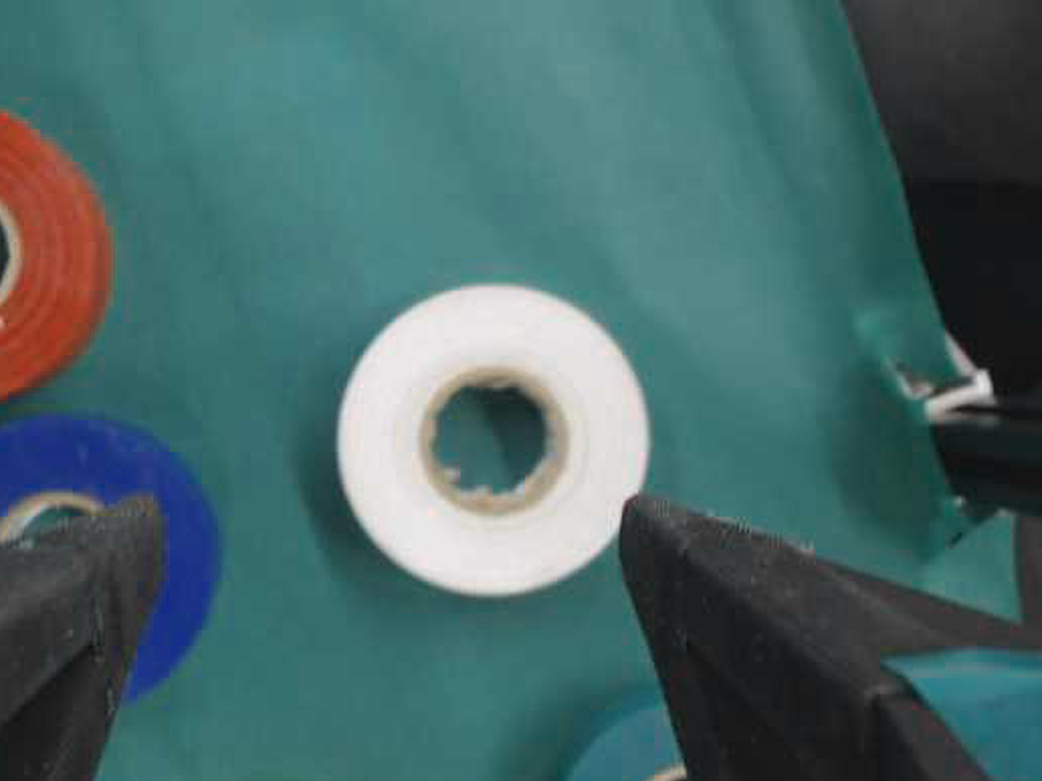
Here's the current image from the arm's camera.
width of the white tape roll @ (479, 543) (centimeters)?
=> 7.6 cm
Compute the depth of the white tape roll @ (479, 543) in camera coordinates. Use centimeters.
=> 31.9 cm
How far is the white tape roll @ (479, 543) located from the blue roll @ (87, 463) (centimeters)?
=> 9.9 cm
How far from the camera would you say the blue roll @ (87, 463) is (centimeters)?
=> 31.8 cm
